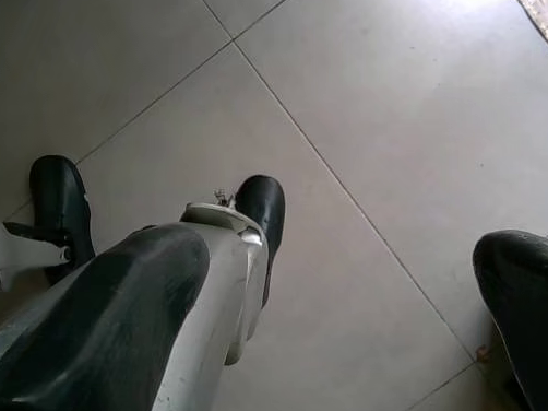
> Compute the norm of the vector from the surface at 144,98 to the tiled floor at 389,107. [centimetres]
About 34.7 cm.
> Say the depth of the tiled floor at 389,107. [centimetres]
About 61.8 cm.
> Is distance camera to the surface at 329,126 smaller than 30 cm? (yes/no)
No.
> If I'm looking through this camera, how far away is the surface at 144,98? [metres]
About 0.636 m.
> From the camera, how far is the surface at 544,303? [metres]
About 0.074 m.
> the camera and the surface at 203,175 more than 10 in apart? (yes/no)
Yes.
